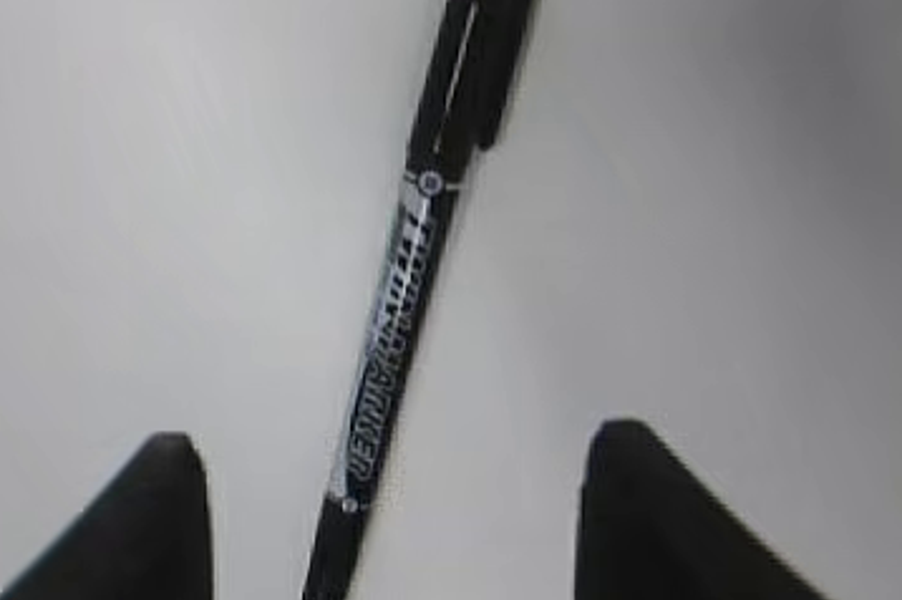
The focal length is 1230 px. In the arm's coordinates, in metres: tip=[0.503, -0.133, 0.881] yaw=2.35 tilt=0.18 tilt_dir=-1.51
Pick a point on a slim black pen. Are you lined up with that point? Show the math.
Slim black pen: pixel (411, 245)
Spot straight below the gripper: (464, 229)
Gap right in the picture ≈ -0.008 m
Gap up in the picture ≈ 0.000 m
Picture right, in the arm's axes = (cos(yaw), sin(yaw)) = (cos(2.35), sin(2.35)) = (-0.703, 0.711)
Picture up, in the arm's axes = (-sin(yaw), cos(yaw)) = (-0.711, -0.703)
Move = gap right × picture right + gap up × picture up = -0.008 × (-0.703, 0.711) + 0.000 × (-0.711, -0.703) = (0.006, -0.006) m
Goal = tip + move = (0.503, -0.133) + (0.006, -0.006) = (0.509, -0.139) m
Distance to move = √(0.006² + (-0.006)²) = 0.008 m
Lined up (within 0.02 m)? 0.008 < 0.02, so yes
